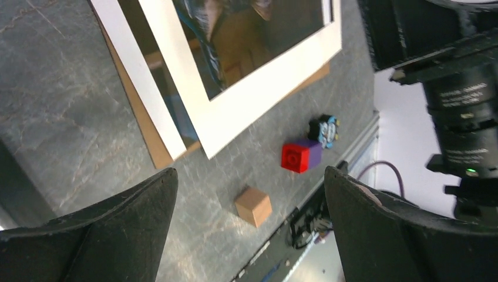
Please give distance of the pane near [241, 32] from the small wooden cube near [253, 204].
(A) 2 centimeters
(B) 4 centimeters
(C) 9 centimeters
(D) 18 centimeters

(D)

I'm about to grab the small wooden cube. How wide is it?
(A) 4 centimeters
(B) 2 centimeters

(A)

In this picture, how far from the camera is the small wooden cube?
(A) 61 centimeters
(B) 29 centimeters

(B)

